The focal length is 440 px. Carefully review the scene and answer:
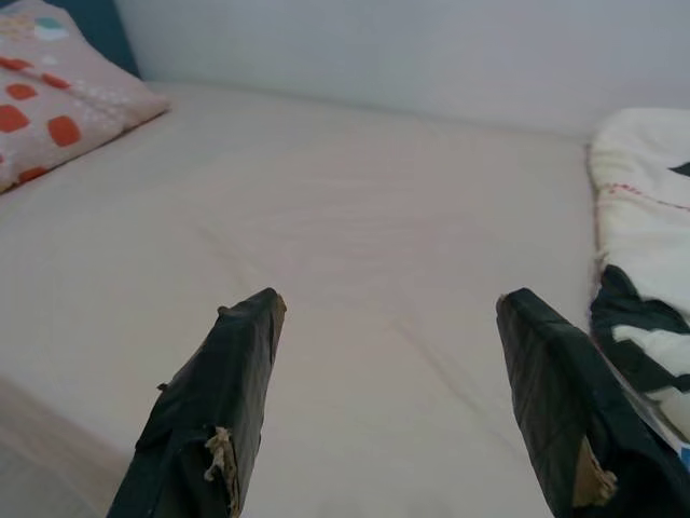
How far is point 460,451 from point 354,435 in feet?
0.310

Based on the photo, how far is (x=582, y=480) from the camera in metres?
0.066

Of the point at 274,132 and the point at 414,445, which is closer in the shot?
the point at 414,445

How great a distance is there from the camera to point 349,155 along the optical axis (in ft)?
2.737

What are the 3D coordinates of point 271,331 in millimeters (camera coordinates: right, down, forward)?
(-17, 18, 98)

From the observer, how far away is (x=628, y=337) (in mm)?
405

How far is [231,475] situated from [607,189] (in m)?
0.689

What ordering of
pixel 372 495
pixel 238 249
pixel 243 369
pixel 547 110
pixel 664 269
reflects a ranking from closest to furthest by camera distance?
pixel 243 369, pixel 372 495, pixel 664 269, pixel 238 249, pixel 547 110

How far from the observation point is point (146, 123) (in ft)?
3.441

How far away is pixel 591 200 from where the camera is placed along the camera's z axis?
667mm

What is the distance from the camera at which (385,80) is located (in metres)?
0.949

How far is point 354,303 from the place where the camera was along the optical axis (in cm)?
52.7

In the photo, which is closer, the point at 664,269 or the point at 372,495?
the point at 372,495

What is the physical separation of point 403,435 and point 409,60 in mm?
758

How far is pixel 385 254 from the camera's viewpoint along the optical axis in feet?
1.966

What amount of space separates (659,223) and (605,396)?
1.895 ft

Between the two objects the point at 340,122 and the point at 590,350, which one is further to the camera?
the point at 340,122

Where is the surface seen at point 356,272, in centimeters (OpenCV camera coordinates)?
(1.3, 2.6, 57.2)

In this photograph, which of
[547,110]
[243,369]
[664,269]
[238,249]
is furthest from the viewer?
[547,110]

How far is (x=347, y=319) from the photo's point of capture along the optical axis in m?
0.507

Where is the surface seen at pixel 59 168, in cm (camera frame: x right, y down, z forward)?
(-60.2, -17.4, 91.3)

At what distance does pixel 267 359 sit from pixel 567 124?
90.8 centimetres

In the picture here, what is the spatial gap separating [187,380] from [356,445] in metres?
0.356
